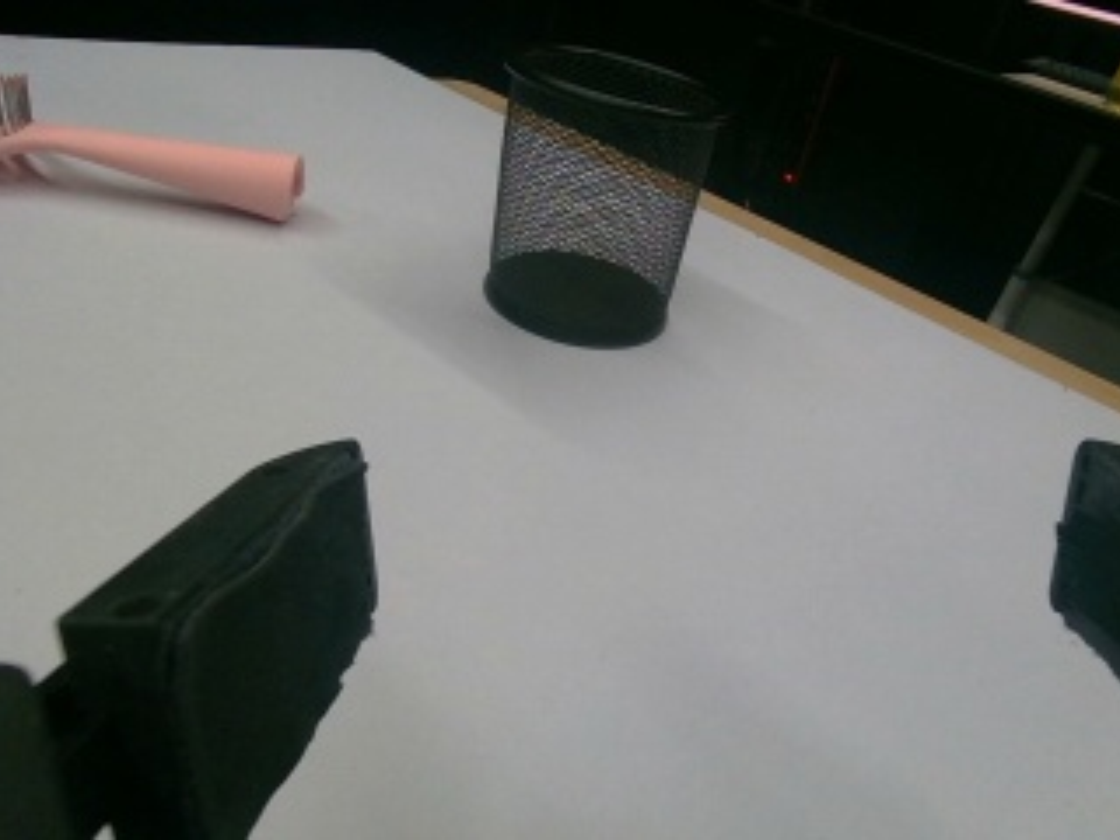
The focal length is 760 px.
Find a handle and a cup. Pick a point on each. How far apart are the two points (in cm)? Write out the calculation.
Handle: at (250, 180), depth ≈ 32.7 cm
Cup: at (610, 120), depth ≈ 26.6 cm
Gap in the image plane ≈ 15.9 cm
Depth gap = 32.7 - 26.6 = 6.1 cm
Distance = √(gap in the image plane² + depth gap²) = √(15.9² + 6.1²) = 17.0 cm
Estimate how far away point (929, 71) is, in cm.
104.6
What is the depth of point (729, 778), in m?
0.169
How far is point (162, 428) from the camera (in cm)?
22.0
